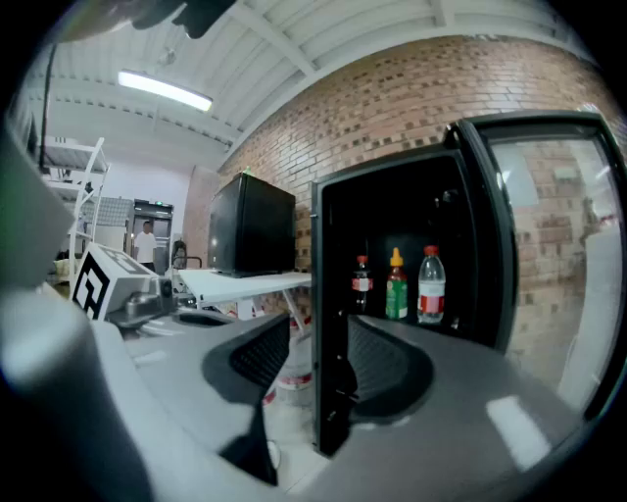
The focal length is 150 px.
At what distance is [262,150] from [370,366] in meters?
1.831

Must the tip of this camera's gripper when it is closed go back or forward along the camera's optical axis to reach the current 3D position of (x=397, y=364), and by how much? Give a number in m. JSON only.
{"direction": "back", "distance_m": 0.052}

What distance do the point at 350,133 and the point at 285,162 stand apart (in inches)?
22.43

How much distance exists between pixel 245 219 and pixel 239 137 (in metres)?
2.321

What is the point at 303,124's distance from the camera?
3.350ft

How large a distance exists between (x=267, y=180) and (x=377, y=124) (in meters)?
0.975

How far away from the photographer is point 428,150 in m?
0.223

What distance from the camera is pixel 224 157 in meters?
2.314

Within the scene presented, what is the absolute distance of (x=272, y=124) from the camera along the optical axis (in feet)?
4.377

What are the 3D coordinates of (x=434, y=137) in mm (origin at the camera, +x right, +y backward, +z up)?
(551, -479, 505)

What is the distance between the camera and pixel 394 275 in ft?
1.128

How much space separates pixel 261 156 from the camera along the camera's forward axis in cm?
137.9

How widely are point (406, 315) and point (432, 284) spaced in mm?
106

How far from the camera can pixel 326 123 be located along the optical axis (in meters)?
0.869

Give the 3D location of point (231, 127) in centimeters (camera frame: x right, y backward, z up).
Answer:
(-142.1, -191.6, 202.2)

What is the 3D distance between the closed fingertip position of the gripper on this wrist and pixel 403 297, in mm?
319

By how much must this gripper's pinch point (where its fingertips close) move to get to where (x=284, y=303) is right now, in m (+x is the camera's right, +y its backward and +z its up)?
(-0.212, -0.901, -0.352)

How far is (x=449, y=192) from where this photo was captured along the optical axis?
230mm

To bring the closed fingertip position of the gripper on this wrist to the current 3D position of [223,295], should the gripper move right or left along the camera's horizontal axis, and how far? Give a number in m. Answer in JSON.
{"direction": "left", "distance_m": 0.216}

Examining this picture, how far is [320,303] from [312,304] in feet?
0.093

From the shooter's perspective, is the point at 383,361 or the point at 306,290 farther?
the point at 306,290

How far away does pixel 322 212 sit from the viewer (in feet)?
1.230

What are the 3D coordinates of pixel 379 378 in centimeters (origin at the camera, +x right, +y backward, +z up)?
(3.7, -6.4, -7.6)

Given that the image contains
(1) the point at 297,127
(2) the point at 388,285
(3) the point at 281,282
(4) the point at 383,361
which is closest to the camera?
(4) the point at 383,361

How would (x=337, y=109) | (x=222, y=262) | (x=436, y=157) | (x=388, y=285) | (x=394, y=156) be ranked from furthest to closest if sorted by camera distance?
(x=337, y=109), (x=222, y=262), (x=388, y=285), (x=394, y=156), (x=436, y=157)

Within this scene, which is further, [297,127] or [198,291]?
[297,127]
